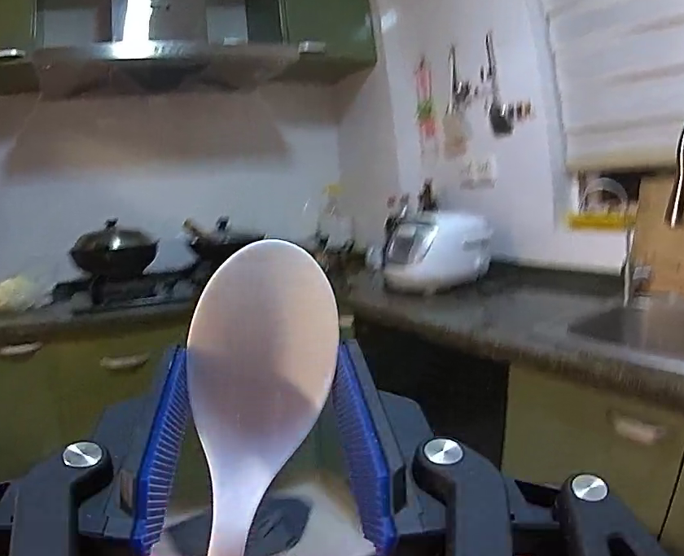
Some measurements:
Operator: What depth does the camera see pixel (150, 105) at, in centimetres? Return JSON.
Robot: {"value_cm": 191.1}
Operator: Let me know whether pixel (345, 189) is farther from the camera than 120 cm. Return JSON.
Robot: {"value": true}
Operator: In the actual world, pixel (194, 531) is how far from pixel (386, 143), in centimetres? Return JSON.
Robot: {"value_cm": 165.7}
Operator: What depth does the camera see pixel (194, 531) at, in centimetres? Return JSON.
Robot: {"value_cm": 151.8}
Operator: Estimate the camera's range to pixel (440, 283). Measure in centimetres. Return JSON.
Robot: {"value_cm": 143.1}
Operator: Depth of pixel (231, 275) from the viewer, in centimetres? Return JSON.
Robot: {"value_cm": 11.8}
